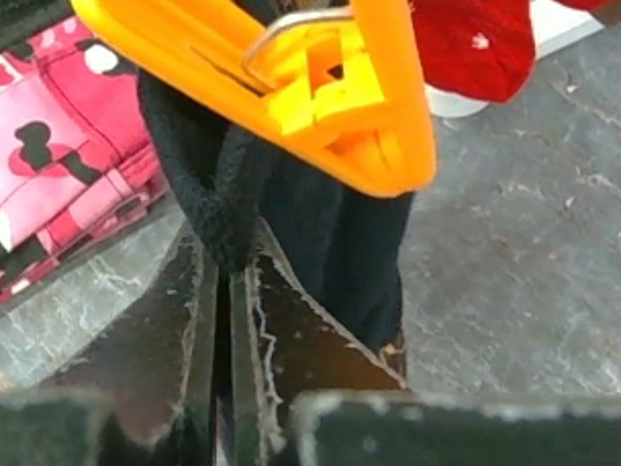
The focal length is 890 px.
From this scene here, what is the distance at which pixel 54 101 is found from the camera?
0.553 m

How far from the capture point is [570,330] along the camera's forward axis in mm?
489

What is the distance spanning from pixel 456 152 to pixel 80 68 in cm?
24.7

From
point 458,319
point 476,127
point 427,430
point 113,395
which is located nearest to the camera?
point 427,430

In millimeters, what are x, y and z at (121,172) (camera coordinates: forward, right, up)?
(529, -115, 37)

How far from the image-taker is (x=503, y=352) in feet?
1.600

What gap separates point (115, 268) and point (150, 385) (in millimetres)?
469

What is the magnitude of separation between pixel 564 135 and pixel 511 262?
91 mm

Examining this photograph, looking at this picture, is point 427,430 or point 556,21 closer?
point 427,430

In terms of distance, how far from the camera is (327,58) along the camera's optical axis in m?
0.103

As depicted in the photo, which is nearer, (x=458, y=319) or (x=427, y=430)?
(x=427, y=430)

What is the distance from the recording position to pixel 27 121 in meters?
0.548

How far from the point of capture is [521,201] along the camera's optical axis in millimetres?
526

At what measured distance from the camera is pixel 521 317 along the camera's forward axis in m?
0.496

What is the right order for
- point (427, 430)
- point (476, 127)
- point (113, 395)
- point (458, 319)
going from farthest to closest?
1. point (476, 127)
2. point (458, 319)
3. point (113, 395)
4. point (427, 430)

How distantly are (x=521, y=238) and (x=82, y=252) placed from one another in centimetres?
26.1

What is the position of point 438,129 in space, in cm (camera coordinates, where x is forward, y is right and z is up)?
(55.4, 7.8, 6.5)

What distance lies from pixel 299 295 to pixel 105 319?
1.429 ft

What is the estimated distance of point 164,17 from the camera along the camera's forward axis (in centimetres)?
9.4

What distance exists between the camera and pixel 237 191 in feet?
0.387

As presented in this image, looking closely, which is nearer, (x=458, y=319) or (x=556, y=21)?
(x=458, y=319)

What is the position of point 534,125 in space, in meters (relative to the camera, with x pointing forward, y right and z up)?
(0.547, 0.135, 0.066)

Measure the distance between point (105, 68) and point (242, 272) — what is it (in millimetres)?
480
